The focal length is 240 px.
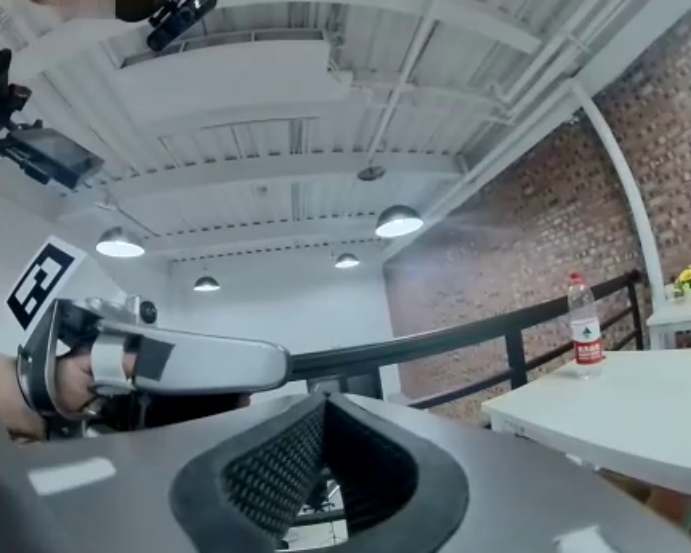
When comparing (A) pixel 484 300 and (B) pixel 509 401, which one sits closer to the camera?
(B) pixel 509 401

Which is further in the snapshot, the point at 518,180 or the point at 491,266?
the point at 491,266

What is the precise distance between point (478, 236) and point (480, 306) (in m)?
0.974

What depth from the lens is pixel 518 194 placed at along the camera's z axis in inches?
92.74

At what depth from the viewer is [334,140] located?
8.223 feet

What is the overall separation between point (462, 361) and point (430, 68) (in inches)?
148.44

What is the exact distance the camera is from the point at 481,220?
9.818ft

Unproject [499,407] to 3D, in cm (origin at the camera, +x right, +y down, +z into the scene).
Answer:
(43.2, 36.2, 56.7)

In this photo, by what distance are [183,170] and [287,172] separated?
50.07 inches

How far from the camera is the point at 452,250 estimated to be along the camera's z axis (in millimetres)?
3653

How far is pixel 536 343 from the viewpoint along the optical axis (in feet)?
7.356

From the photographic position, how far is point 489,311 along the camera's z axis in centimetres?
299.9

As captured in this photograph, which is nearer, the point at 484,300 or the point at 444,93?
the point at 444,93

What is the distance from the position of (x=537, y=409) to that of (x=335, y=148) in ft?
9.537

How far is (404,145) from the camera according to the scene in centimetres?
271.6

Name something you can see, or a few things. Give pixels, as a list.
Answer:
- bottle (587, 324)

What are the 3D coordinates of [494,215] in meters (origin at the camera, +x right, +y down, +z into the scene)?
(1.880, -0.762, 2.765)

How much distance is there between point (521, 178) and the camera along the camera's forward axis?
7.440 ft
